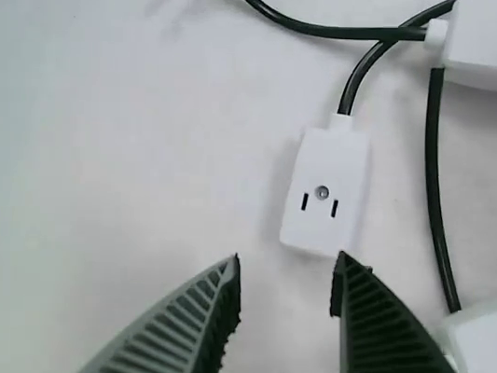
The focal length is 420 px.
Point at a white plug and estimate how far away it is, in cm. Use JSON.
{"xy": [329, 182], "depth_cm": 18.5}
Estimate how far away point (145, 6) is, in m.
0.240
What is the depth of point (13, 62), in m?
0.273
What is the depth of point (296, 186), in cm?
19.1
